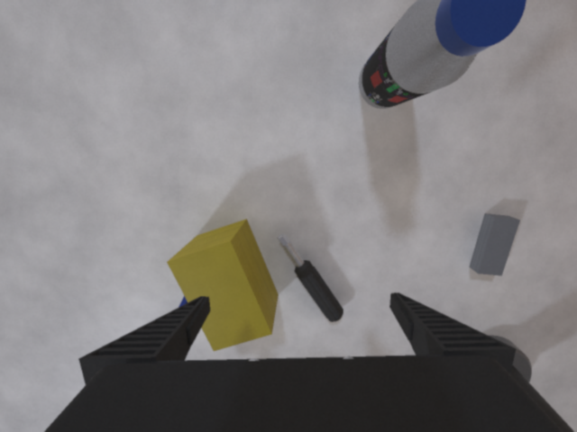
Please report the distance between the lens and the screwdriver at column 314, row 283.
The screwdriver at column 314, row 283 is at a depth of 10.9 in.
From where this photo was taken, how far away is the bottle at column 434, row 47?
The estimated depth of the bottle at column 434, row 47 from the camera is 4.9 in.
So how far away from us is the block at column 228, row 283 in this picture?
The distance from the camera to the block at column 228, row 283 is 9.1 in.
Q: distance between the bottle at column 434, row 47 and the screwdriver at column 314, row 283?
Straight-line distance, the bottle at column 434, row 47 to the screwdriver at column 314, row 283: 8.6 in.
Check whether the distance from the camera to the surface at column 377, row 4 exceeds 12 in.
no
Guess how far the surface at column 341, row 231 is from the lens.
In camera coordinates, the surface at column 341, row 231 has a depth of 11.1 in.
